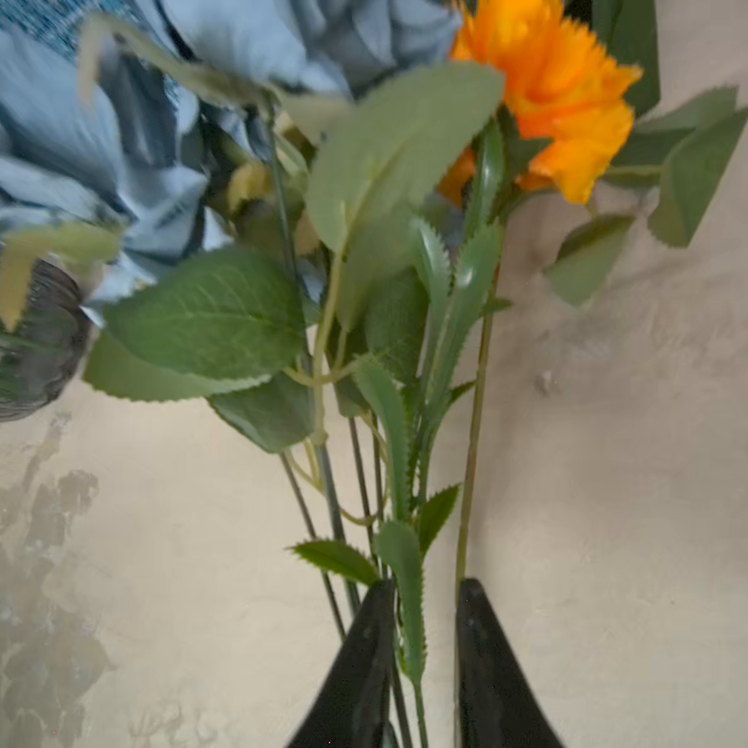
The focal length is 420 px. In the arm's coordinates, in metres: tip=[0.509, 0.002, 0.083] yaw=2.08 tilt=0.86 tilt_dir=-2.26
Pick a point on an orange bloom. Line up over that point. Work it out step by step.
Orange bloom: pixel (566, 81)
Spot straight below the gripper: (427, 610)
Error right in the image ≈ 0.042 m
Error up in the image ≈ 0.128 m
Image right, in the arm's axes = (cos(yaw), sin(yaw)) = (cos(2.08), sin(2.08)) = (-0.487, 0.873)
Image up, in the arm's axes = (-sin(yaw), cos(yaw)) = (-0.873, -0.487)
Move = error right × image right + error up × image up = 0.042 × (-0.487, 0.873) + 0.128 × (-0.873, -0.487) = (-0.132, -0.026) m
Goal = tip + move = (0.509, 0.002) + (-0.132, -0.026) = (0.377, -0.024) m
Distance to move = √((-0.132)² + (-0.026)²) = 0.135 m
Lined up before moving (within 0.02 m)? 0.135 ≥ 0.02, so no
